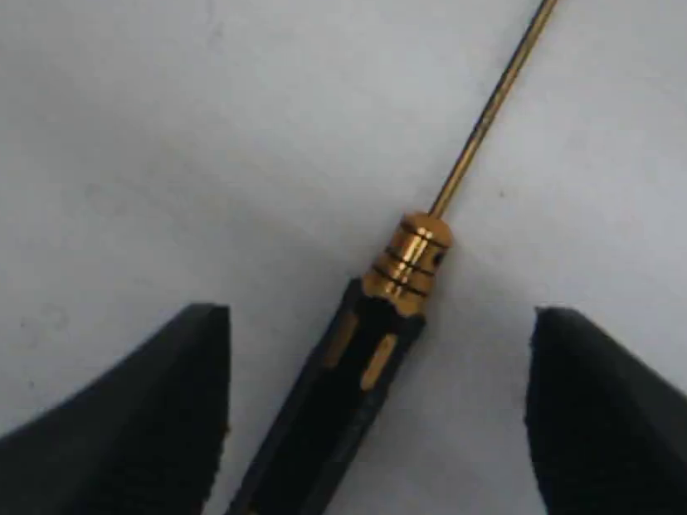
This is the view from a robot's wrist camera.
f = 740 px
If the wrist rolled 180 degrees so the camera is upside down, would the thin bronze shaft at (500,93) show up to the right or left of the screwdriver at (338,393)?
Left
If the photo is rotated 90 degrees clockwise, which ends up farther left: the screwdriver at (338,393) or the thin bronze shaft at (500,93)?
The screwdriver
Which direction, right or left, in the image should the thin bronze shaft at (500,93) be carried to place it onto the screwdriver at (338,393)?
Left
